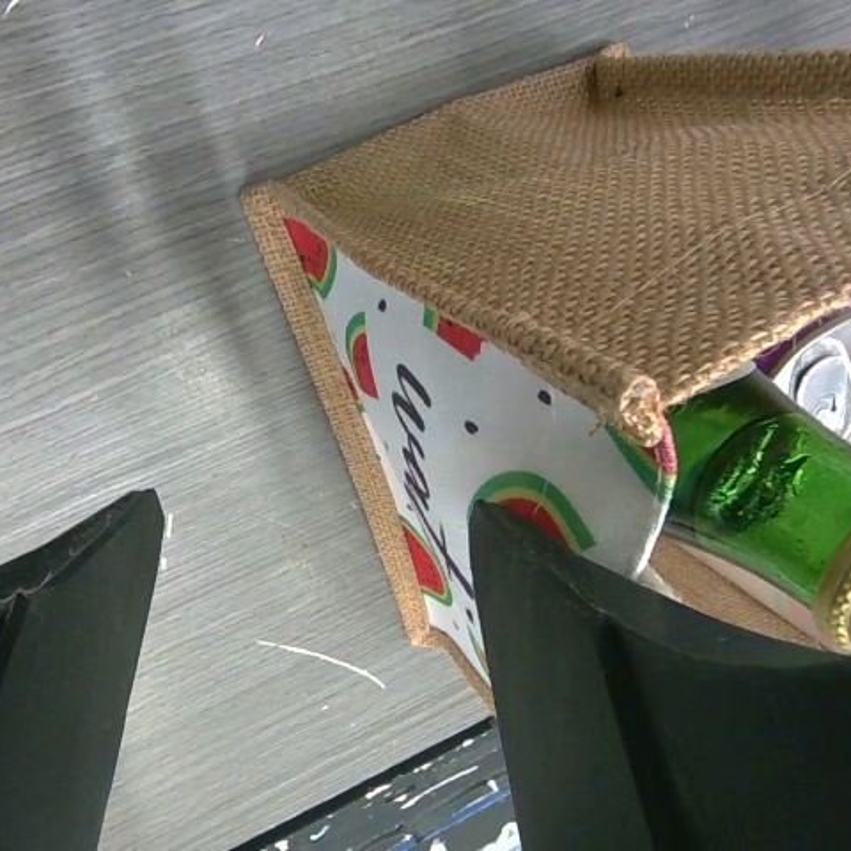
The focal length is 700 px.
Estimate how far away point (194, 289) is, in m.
0.222
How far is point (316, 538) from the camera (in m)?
0.284
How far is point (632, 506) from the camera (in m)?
0.109
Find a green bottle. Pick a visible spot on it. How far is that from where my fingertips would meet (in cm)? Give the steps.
Where the fingertips would meet: pixel (313, 507), depth ≈ 14.9 cm
Green bottle: pixel (775, 495), depth ≈ 11.0 cm
Ahead = object depth - fingertip depth = 11.0 - 14.9 = -3.9 cm
Right of the fingertips ≈ 7.4 cm
Down from the fingertips ≈ -0.6 cm
Straight-line distance = √(ahead² + right² + down²) = √((-3.9)² + 7.4² + (-0.6)²) = 8.4 cm
